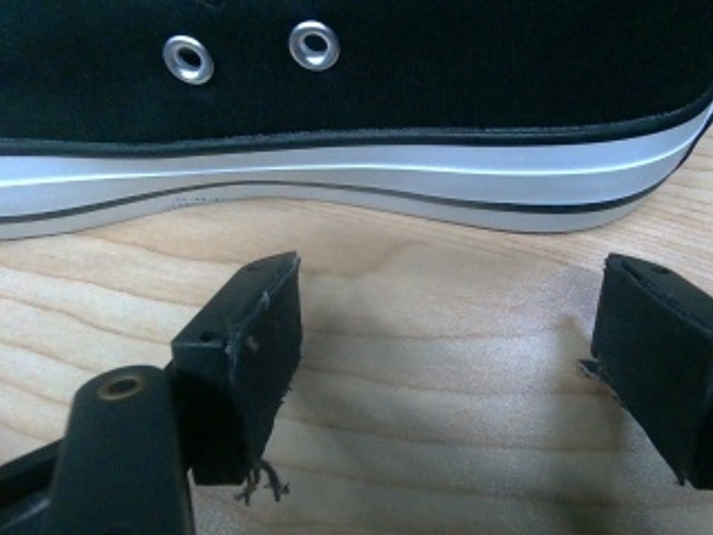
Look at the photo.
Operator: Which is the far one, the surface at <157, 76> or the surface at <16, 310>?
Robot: the surface at <16, 310>
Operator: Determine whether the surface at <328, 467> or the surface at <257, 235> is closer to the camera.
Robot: the surface at <328, 467>
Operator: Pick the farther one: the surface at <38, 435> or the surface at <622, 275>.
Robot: the surface at <38, 435>
